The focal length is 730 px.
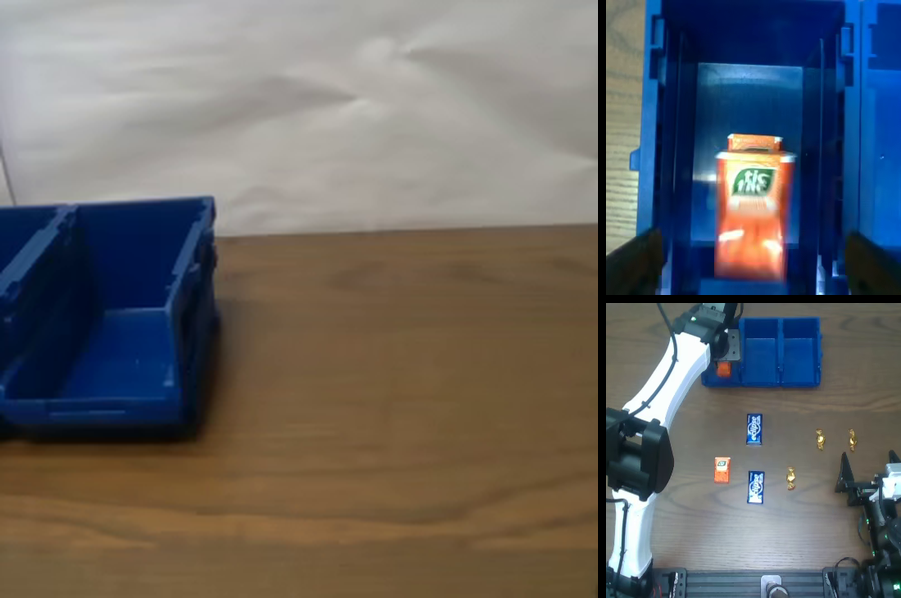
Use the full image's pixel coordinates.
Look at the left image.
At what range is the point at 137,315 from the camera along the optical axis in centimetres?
48.7

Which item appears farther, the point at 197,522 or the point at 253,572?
the point at 197,522

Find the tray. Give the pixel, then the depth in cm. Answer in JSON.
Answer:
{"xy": [112, 326], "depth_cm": 47.6}

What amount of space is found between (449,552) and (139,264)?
27.2 centimetres

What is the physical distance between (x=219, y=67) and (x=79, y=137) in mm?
125

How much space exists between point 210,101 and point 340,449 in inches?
12.03

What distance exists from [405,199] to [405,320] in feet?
0.479

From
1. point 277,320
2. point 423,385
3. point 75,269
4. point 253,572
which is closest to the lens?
point 253,572

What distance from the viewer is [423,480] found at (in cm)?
34.4

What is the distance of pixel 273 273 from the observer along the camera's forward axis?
0.546 metres

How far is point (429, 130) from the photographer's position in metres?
0.560

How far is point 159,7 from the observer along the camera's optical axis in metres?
0.524

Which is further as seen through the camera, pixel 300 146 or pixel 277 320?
pixel 300 146

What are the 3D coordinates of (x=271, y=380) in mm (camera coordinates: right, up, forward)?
(-17, -47, 422)

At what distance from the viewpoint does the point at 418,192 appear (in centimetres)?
58.4

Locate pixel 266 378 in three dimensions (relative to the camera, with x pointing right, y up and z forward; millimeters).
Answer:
(-19, -46, 424)

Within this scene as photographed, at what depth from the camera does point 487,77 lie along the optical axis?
541 mm

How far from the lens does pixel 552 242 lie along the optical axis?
1.867 ft
